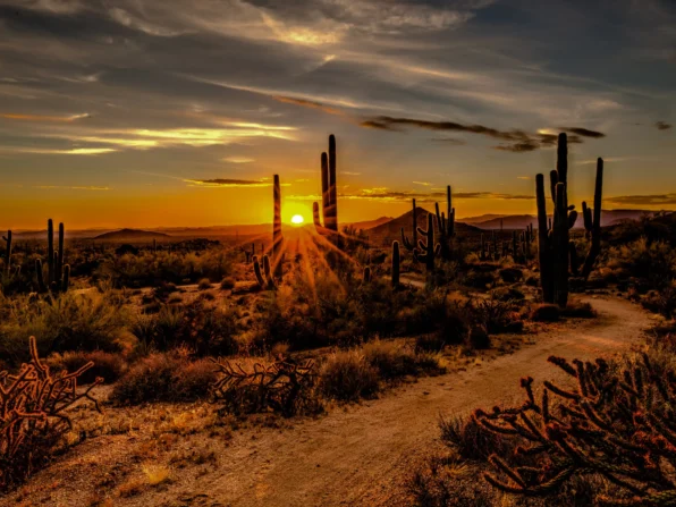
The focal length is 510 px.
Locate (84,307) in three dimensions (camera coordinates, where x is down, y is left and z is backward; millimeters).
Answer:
(1524, 7076, -14031)

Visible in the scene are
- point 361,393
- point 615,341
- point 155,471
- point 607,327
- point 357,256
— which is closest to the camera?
point 155,471

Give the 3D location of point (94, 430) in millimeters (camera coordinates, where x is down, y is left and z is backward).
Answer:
(2728, 3747, -7742)

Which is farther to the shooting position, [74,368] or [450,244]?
[450,244]

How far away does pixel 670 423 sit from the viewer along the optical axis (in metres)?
3.06

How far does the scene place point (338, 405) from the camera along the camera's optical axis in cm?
898

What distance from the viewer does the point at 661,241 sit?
37.8 metres

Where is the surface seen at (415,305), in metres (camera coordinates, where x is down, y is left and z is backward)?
(1.78, -2.64, -17.26)

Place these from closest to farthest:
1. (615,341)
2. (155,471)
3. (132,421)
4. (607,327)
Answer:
1. (155,471)
2. (132,421)
3. (615,341)
4. (607,327)

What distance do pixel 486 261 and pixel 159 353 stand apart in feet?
118

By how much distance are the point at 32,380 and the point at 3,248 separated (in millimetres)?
56278

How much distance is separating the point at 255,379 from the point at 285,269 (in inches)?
841

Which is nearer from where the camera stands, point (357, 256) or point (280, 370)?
point (280, 370)

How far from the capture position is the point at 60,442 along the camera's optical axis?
7.22 metres

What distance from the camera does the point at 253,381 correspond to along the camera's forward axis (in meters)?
9.14

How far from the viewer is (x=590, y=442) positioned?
3.08 meters

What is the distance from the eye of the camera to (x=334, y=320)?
15.7 m

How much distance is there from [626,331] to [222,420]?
13.0 m

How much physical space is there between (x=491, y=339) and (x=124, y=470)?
35.3ft

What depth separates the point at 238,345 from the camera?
1343 centimetres

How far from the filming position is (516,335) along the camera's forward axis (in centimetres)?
1531

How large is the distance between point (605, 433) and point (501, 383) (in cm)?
737

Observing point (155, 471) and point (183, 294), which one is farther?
point (183, 294)
